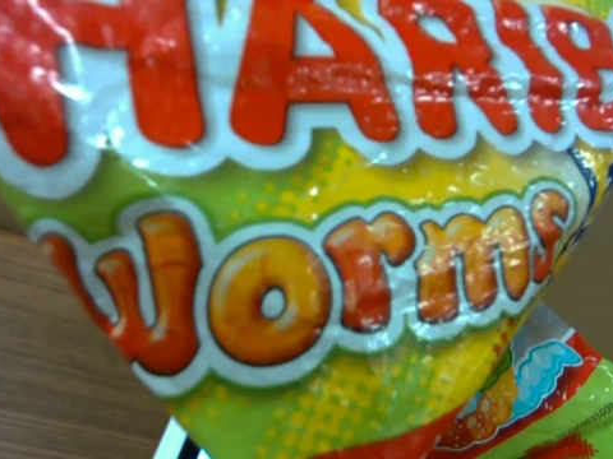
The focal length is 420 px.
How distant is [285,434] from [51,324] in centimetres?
22.2

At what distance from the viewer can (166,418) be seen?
0.706 feet

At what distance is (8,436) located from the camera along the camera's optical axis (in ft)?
0.625

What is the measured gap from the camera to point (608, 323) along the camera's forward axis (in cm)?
25.9

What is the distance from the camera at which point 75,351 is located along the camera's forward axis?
226mm

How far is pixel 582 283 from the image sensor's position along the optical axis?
238 mm

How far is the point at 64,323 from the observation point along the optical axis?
23.4 centimetres

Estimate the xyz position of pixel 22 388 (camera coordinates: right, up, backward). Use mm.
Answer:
(-136, -76, -205)

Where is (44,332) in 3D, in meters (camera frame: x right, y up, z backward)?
(-0.139, -0.055, -0.227)

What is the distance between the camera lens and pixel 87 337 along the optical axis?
0.763ft

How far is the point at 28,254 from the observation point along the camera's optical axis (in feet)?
0.841

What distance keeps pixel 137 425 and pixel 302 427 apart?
18.8 centimetres

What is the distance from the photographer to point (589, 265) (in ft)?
0.748

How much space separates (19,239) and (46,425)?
118 millimetres

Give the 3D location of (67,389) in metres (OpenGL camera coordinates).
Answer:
(-0.118, -0.080, -0.211)
